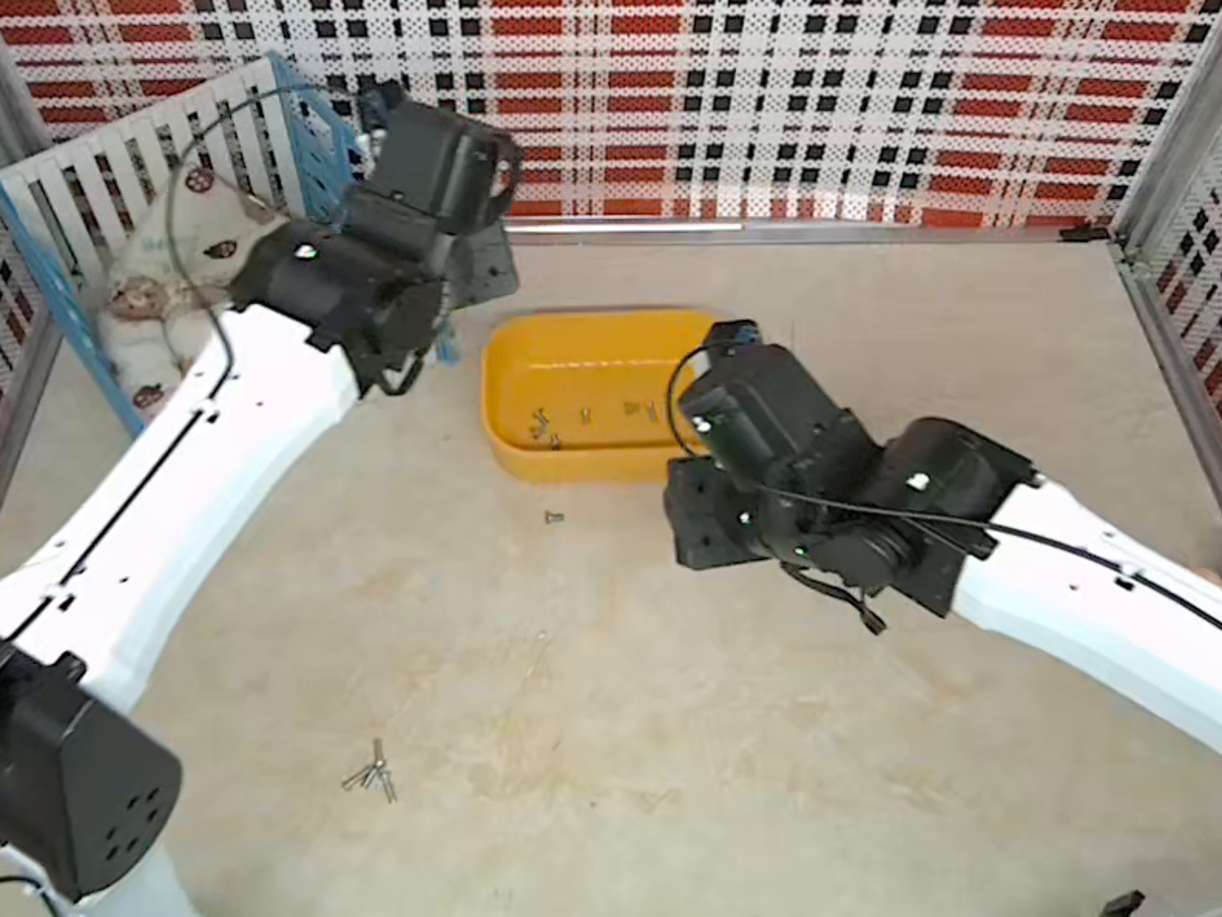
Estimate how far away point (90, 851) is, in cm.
46.2
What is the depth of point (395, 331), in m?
0.544
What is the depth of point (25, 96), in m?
1.146
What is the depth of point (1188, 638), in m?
0.462
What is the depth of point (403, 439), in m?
1.076
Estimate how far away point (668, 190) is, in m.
1.267
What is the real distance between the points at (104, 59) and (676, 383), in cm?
79.5
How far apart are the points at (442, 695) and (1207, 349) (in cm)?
84.4
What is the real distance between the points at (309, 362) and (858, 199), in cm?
90.4
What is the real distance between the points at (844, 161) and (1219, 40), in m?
0.367
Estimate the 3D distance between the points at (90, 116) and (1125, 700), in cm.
107.5
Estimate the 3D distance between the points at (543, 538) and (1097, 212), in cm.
74.2
